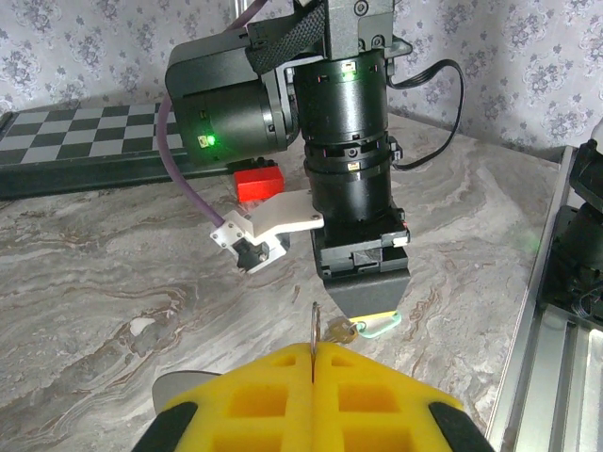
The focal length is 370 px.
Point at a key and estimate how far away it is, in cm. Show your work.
Pixel: (342, 331)
Edge pixels: (327, 328), (357, 332)
Size in pixels = sqrt((357 - 327)**2 + (332 - 328)**2) = 30 px
Real size ~ 2.9 cm
Depth = focal length * real size / size in pixels = 370 * 2.9 / 30 = 35.8 cm
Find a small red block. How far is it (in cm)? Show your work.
Pixel: (258, 184)
Edge pixels: (236, 187), (283, 180)
Size in pixels = sqrt((283 - 236)**2 + (187 - 180)**2) = 48 px
Real size ~ 6.0 cm
Depth = focal length * real size / size in pixels = 370 * 6.0 / 48 = 46.2 cm
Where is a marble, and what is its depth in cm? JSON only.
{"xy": [120, 294], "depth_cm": 36.3}
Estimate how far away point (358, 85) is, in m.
0.195
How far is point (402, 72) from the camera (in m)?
0.743
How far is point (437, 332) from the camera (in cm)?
34.4
